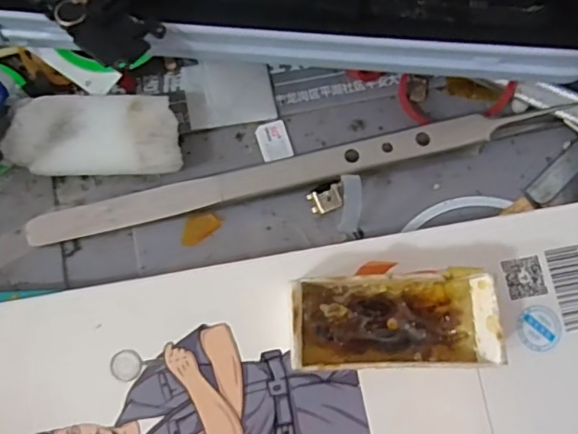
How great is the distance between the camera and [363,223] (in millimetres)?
160

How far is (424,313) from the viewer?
0.445ft

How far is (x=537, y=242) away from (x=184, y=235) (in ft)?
0.314

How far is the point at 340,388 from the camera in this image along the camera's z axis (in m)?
0.139

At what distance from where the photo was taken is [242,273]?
0.476 feet

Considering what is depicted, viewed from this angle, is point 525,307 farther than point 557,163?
No

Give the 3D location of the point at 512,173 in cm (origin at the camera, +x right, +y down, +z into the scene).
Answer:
(6.6, -1.3, 16.8)

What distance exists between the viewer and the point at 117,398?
5.24 inches

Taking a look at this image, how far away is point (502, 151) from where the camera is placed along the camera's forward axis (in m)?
0.170

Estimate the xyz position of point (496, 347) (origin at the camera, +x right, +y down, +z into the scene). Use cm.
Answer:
(4.6, 2.9, 12.6)

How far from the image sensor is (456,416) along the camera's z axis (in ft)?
0.460

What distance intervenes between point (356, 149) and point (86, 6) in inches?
3.12

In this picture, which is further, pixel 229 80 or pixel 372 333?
pixel 229 80

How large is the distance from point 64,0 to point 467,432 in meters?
0.147

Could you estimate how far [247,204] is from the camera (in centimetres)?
15.8

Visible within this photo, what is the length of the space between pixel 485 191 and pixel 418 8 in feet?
0.184

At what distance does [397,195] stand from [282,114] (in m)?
0.042

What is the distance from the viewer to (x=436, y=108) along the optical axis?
0.563 feet

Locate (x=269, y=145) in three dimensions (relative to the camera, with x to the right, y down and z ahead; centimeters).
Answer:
(-0.6, -2.1, 16.4)

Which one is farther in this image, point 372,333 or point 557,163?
point 557,163
